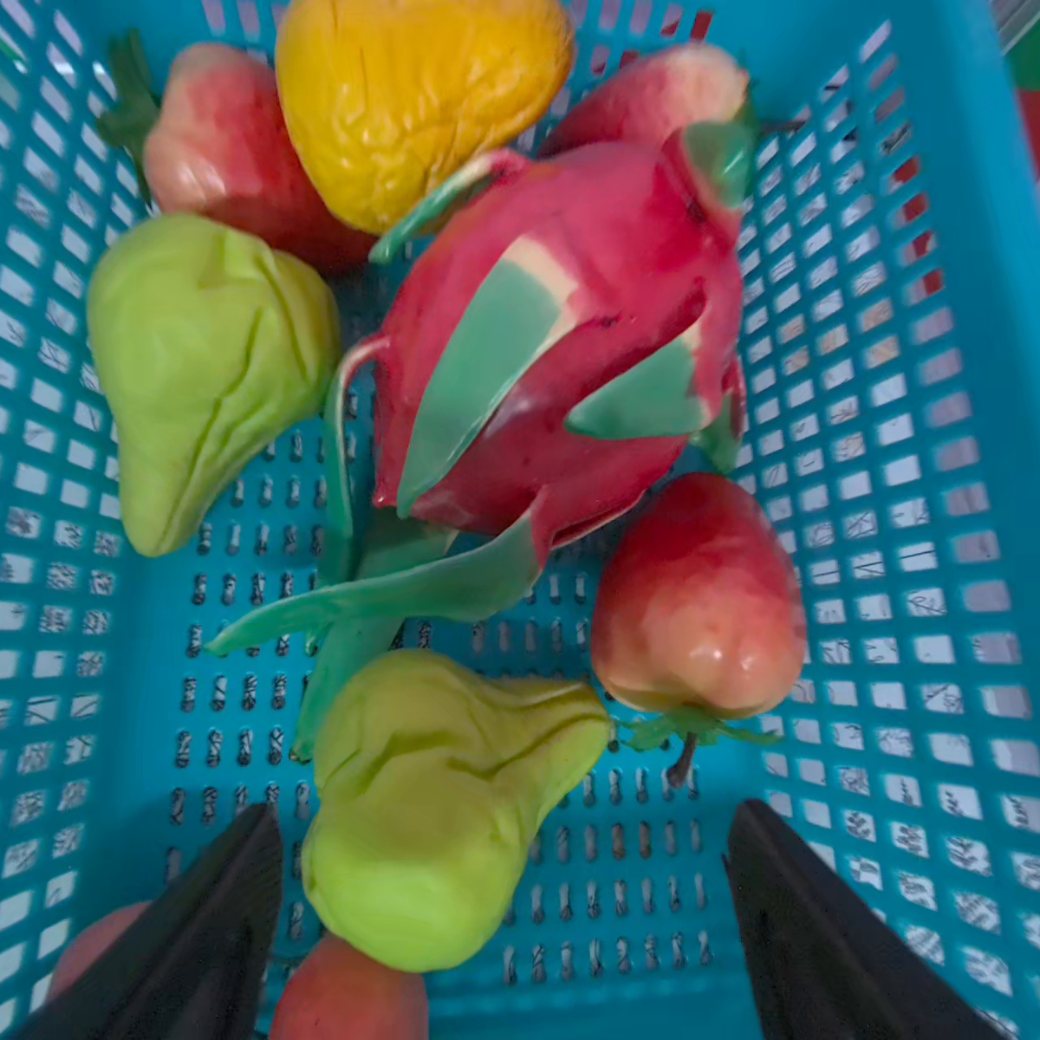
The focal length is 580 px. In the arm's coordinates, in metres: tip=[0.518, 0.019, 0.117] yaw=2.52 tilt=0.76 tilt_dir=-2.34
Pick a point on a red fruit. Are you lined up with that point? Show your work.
Red fruit: at (351, 998)
Where the gripper would land if lowered vertically: (475, 795)
Gap right in the image ≈ -0.027 m
Gap up in the image ≈ -0.044 m
Image right, in the arm's axes = (cos(yaw), sin(yaw)) = (cos(2.52), sin(2.52)) = (-0.813, 0.582)
Image up, in the arm's axes = (-sin(yaw), cos(yaw)) = (-0.582, -0.813)
Move = gap right × image right + gap up × image up = -0.027 × (-0.813, 0.582) + (-0.044) × (-0.582, -0.813) = (0.048, 0.020) m
New position = tip + move = (0.518, 0.019) + (0.048, 0.020) = (0.566, 0.039) m
Length of the move = √(0.048² + 0.020²) = 0.052 m
Lined up (within 0.02 m)? 0.052 ≥ 0.02, so no
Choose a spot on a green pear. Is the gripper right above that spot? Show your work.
Green pear: at (449, 760)
Where the gripper would land if lowered vertically: (475, 795)
Gap right in the image ≈ -0.007 m
Gap up in the image ≈ 0.008 m
Image right, in the arm's axes = (cos(yaw), sin(yaw)) = (cos(2.52), sin(2.52)) = (-0.813, 0.582)
Image up, in the arm's axes = (-sin(yaw), cos(yaw)) = (-0.582, -0.813)
Move = gap right × image right + gap up × image up = -0.007 × (-0.813, 0.582) + 0.008 × (-0.582, -0.813) = (0.001, -0.011) m
New position = tip + move = (0.518, 0.019) + (0.001, -0.011) = (0.519, 0.008) m
Length of the move = √(0.001² + (-0.011)²) = 0.011 m
Lined up (within 0.02 m)? 0.011 < 0.02, so yes
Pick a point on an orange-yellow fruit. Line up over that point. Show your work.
Orange-yellow fruit: at (414, 84)
Where the gripper would land if lowered vertically: (475, 795)
Gap right in the image ≈ -0.020 m
Gap up in the image ≈ 0.167 m
Image right, in the arm's axes = (cos(yaw), sin(yaw)) = (cos(2.52), sin(2.52)) = (-0.813, 0.582)
Image up, in the arm's axes = (-sin(yaw), cos(yaw)) = (-0.582, -0.813)
Move = gap right × image right + gap up × image up = -0.020 × (-0.813, 0.582) + 0.167 × (-0.582, -0.813) = (-0.081, -0.147) m
New position = tip + move = (0.518, 0.019) + (-0.081, -0.147) = (0.437, -0.128) m
Length of the move = √((-0.081)² + (-0.147)²) = 0.168 m
Lined up already (within 0.02 m)? 0.168 ≥ 0.02, so no
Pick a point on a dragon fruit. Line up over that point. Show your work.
Dragon fruit: at (553, 344)
Where the gripper would land if lowered vertically: (475, 795)
Gap right in the image ≈ 0.011 m
Gap up in the image ≈ 0.084 m
Image right, in the arm's axes = (cos(yaw), sin(yaw)) = (cos(2.52), sin(2.52)) = (-0.813, 0.582)
Image up, in the arm's axes = (-sin(yaw), cos(yaw)) = (-0.582, -0.813)
Move = gap right × image right + gap up × image up = 0.011 × (-0.813, 0.582) + 0.084 × (-0.582, -0.813) = (-0.058, -0.062) m
New position = tip + move = (0.518, 0.019) + (-0.058, -0.062) = (0.460, -0.043) m
Length of the move = √((-0.058)² + (-0.062)²) = 0.085 m
Lined up already (within 0.02 m)? 0.085 ≥ 0.02, so no
